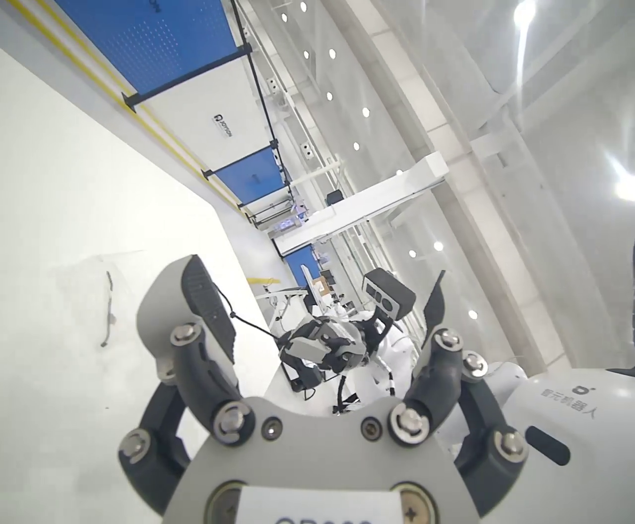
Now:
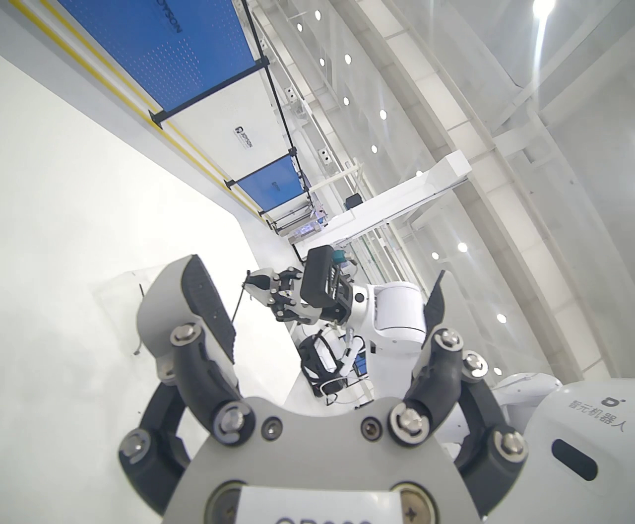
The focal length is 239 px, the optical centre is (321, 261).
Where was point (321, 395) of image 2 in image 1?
[299, 390]
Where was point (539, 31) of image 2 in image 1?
[520, 38]
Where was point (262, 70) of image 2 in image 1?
[244, 58]
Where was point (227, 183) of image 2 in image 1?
[204, 173]
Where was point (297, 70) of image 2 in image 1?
[281, 61]
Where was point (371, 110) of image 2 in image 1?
[354, 107]
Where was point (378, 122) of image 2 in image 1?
[361, 120]
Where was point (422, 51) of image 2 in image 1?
[406, 52]
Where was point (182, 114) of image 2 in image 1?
[158, 98]
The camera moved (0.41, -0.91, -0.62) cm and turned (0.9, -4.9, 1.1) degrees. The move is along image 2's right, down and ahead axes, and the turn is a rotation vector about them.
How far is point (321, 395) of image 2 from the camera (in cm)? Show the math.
Match in image 1: (299, 390)
Lens distortion: small
Corrected for the turn = (299, 390) rotated by (-0.9, 4.9, -1.1) degrees = (322, 395)
Disparity in x = 322 - 321 = 1 px, too small to triangulate
Depth by eye ≈ 310.5 cm
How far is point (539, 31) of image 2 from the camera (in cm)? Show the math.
Match in image 1: (520, 38)
Lens distortion: too large to triangulate
Depth by eye ≈ 248.9 cm
